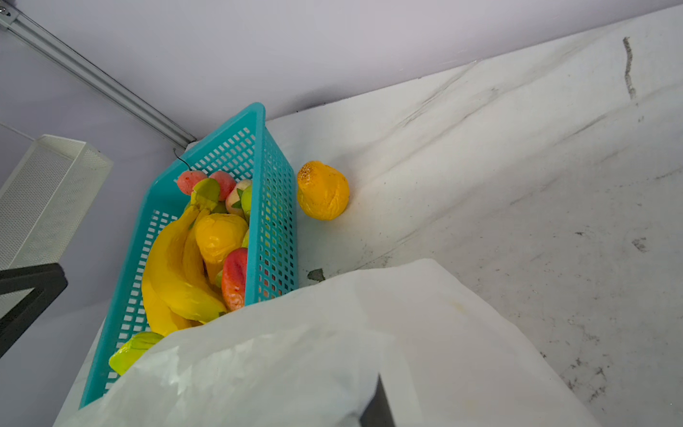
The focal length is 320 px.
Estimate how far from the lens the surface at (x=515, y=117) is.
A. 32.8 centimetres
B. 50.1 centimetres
A
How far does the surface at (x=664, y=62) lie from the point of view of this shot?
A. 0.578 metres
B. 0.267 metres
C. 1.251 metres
B
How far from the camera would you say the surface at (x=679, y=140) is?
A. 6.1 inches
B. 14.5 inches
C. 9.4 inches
C
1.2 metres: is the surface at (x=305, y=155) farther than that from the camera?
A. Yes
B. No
B
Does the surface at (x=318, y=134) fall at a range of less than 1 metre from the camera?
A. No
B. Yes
B
